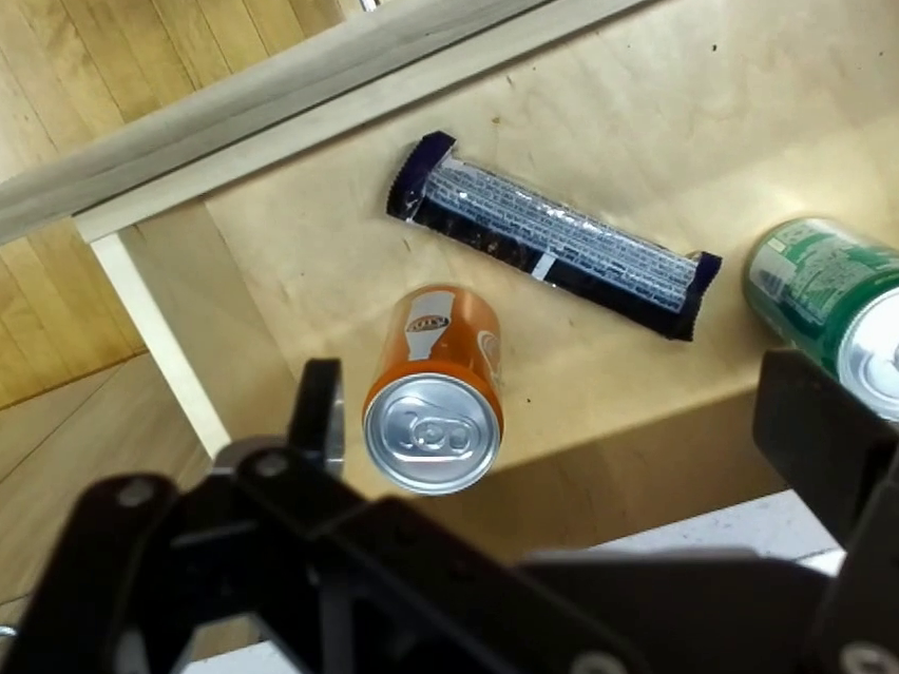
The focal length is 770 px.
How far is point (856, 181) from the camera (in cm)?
35.5
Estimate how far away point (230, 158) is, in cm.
28.0
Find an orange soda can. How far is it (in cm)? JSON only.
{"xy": [434, 405], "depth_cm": 29.7}
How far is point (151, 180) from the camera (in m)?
0.279
